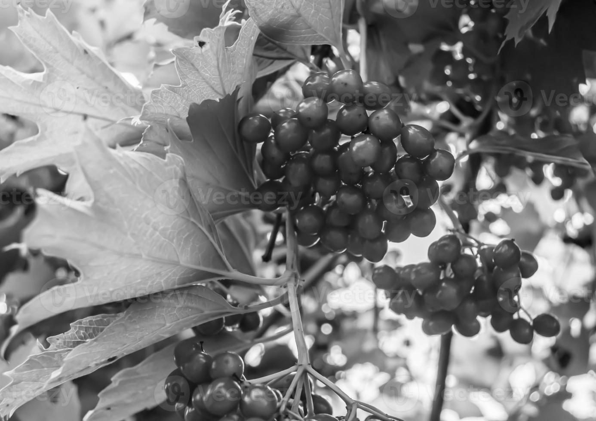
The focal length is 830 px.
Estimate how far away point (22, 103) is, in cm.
26.1
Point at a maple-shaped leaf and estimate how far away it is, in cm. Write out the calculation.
Pixel: (123, 234)
Edges: (15, 316), (200, 205)
Size in pixels = √((200 - 15)² + (316 - 205)²) = 216 px
Actual size ≈ 5.4 cm
Depth = focal length × actual size / size in pixels = 830 × 5.4 / 216 = 20.8 cm
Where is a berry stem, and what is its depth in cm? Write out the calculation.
Pixel: (273, 376)
Edges: (251, 382), (296, 368)
Size in pixels = √((296 - 251)² + (382 - 368)²) = 47 px
Actual size ≈ 1.3 cm
Depth = focal length × actual size / size in pixels = 830 × 1.3 / 47 = 23.0 cm
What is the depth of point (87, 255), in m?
0.203
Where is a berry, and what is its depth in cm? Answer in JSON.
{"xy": [177, 388], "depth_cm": 22.6}
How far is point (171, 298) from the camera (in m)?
0.227
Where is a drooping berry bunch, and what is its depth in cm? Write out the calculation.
Pixel: (347, 166)
Edges: (247, 116), (435, 221)
Size in pixels = √((435 - 247)² + (221 - 116)²) = 215 px
Actual size ≈ 6.1 cm
Depth = focal length × actual size / size in pixels = 830 × 6.1 / 215 = 23.5 cm
